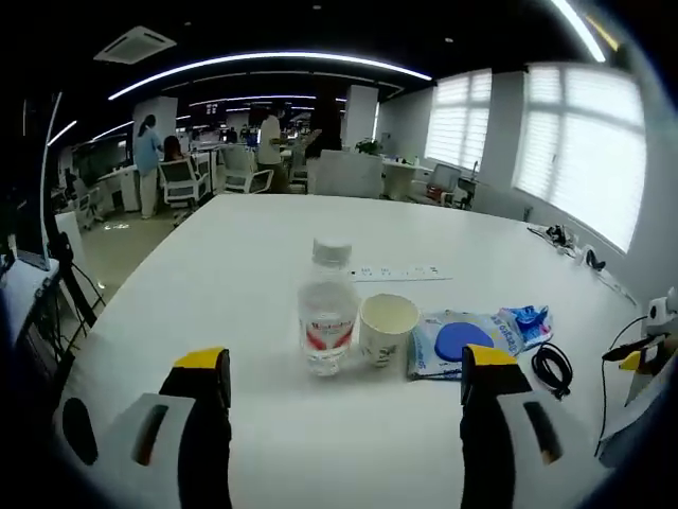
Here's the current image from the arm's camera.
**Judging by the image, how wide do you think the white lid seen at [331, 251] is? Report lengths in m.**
0.021 m

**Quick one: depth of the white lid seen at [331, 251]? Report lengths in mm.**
169 mm

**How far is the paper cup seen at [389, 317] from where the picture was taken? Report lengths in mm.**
260 mm

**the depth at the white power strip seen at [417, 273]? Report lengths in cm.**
47.7 cm

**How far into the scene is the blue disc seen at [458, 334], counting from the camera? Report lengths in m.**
0.303 m

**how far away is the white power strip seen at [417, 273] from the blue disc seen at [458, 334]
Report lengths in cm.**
19.3 cm

